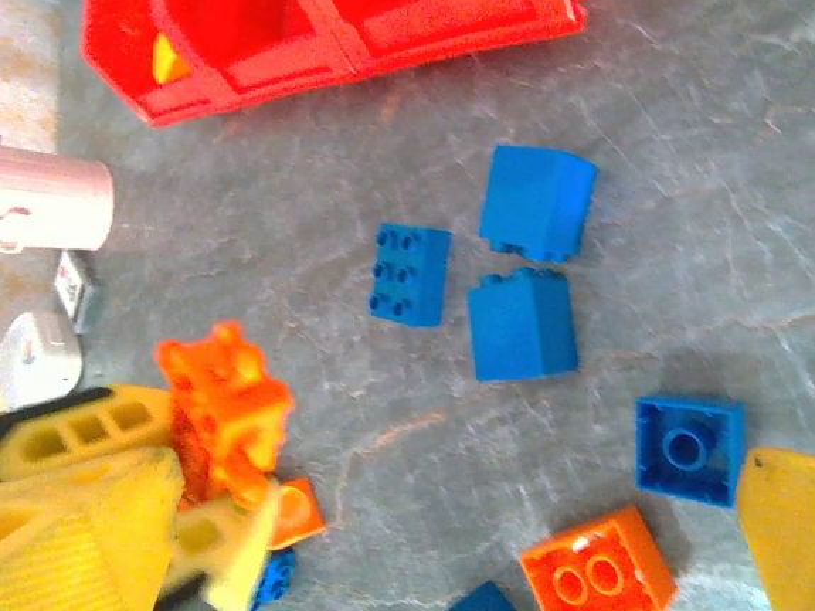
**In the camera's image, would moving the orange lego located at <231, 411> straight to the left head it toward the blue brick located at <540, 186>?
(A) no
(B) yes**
(A)

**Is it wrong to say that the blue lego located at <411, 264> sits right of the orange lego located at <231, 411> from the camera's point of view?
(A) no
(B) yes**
(A)

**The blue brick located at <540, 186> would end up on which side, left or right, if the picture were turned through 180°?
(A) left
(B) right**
(A)

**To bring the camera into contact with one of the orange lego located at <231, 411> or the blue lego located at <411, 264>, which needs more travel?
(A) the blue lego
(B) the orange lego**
(A)

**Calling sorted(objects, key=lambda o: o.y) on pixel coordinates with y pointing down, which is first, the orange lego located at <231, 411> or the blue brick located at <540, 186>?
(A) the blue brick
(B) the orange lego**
(A)

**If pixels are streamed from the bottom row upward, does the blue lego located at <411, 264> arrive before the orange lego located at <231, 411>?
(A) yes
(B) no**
(B)

